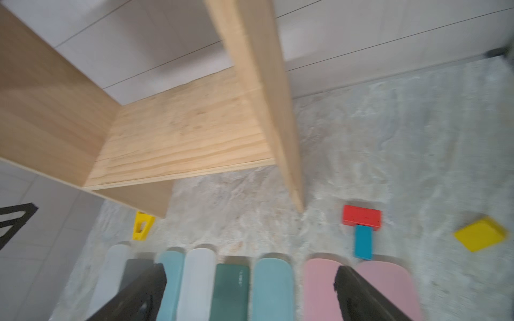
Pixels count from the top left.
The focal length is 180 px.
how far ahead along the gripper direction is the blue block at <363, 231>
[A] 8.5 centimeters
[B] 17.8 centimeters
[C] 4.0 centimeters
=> B
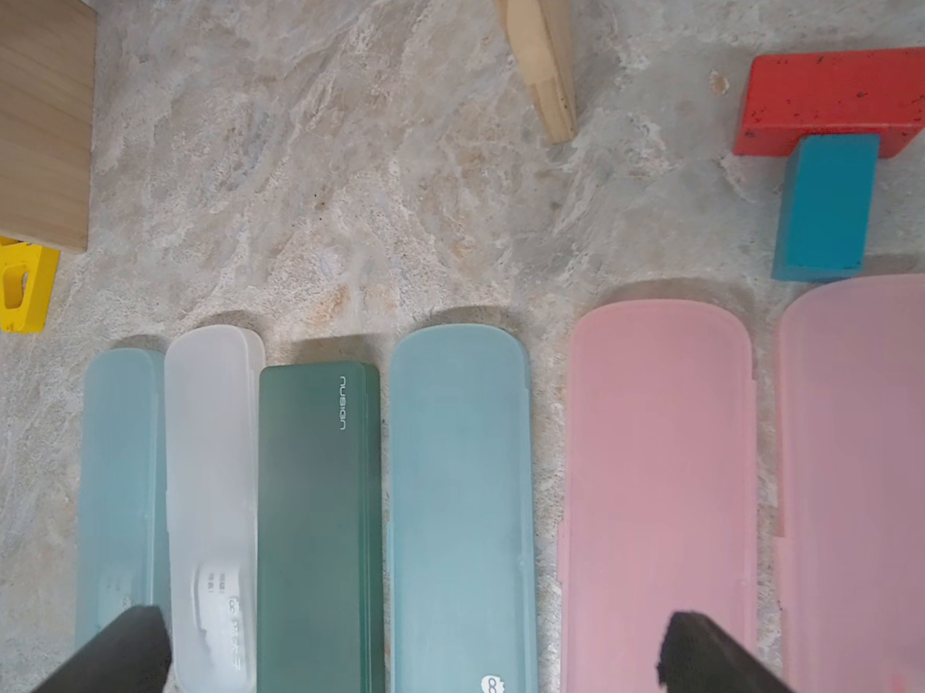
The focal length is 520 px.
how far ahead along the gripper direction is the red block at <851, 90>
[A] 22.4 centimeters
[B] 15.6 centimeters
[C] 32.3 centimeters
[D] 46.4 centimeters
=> B
